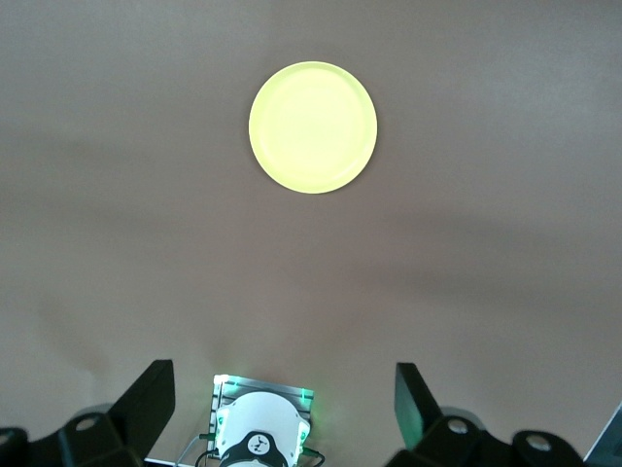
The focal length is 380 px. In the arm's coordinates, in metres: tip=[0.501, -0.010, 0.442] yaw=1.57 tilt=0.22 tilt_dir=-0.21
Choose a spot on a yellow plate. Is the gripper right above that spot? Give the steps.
Yellow plate: at (312, 122)
Going straight down, the gripper lands at: (316, 181)
Gap right in the picture ≈ -0.004 m
Gap up in the picture ≈ 0.088 m
Picture right, in the arm's axes = (cos(yaw), sin(yaw)) = (cos(1.57), sin(1.57)) = (0.001, 1.000)
Picture up, in the arm's axes = (-sin(yaw), cos(yaw)) = (-1.000, 0.001)
Move = gap right * picture right + gap up * picture up = -0.004 * (0.001, 1.000) + 0.088 * (-1.000, 0.001) = (-0.088, -0.004) m
New position = tip + move = (0.501, -0.010) + (-0.088, -0.004) = (0.413, -0.014) m
Distance to move = sqrt((-0.088)^2 + (-0.004)^2) = 0.088 m
Lined up (within 0.02 m)? 0.088 >= 0.02, so no
